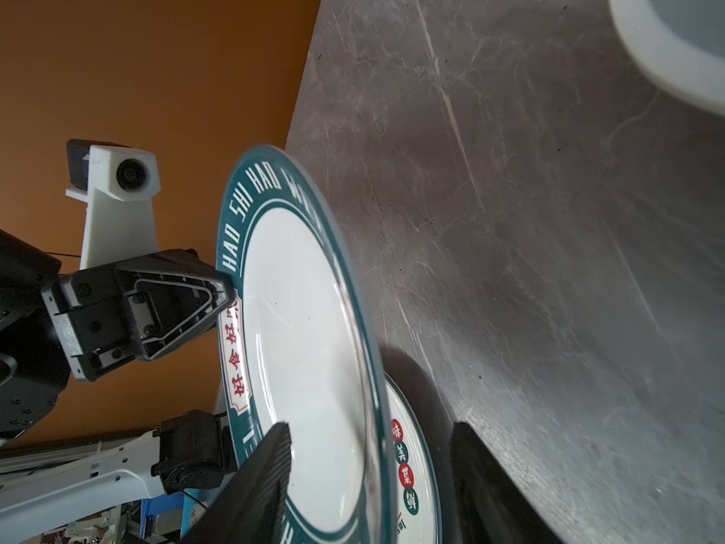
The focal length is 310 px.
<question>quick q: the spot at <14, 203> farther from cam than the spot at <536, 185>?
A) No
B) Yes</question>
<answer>B)</answer>
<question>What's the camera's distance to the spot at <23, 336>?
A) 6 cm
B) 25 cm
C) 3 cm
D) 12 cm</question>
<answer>B)</answer>
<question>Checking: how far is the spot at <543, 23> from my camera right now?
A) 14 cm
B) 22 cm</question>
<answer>B)</answer>
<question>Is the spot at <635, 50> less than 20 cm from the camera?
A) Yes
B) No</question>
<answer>A)</answer>
